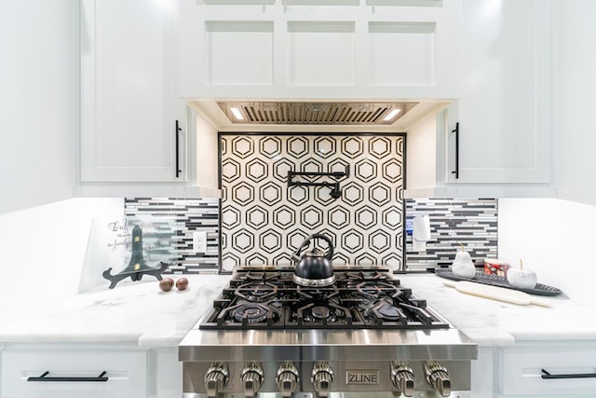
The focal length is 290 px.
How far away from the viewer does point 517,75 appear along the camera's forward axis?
1.23m

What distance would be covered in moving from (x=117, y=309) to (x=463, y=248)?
1.73 metres

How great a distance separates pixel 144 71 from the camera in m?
1.20

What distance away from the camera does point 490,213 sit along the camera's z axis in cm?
165

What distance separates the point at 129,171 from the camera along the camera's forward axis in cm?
121

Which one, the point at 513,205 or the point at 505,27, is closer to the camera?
the point at 505,27

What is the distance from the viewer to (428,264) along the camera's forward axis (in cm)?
164

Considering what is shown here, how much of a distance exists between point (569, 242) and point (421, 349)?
3.24 feet

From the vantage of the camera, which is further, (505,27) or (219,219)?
(219,219)

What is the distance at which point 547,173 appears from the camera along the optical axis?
4.09 feet

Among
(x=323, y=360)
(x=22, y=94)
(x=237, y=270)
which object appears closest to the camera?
(x=323, y=360)

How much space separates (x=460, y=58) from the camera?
4.00 ft

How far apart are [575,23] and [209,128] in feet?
5.49

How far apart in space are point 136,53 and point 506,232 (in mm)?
2047

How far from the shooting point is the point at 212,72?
110 cm

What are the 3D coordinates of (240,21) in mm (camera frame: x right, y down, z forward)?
(-216, -666, 1076)

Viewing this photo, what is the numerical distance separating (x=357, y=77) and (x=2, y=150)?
1.29m

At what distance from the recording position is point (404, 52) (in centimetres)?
110

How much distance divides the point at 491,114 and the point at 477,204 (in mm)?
614

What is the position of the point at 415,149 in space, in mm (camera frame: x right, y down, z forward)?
(609, -255, 1477)

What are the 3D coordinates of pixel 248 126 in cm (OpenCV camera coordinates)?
(-28, -40, 158)

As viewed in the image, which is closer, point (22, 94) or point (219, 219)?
point (22, 94)

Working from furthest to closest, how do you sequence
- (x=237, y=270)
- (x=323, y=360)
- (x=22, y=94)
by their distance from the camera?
(x=237, y=270) → (x=22, y=94) → (x=323, y=360)
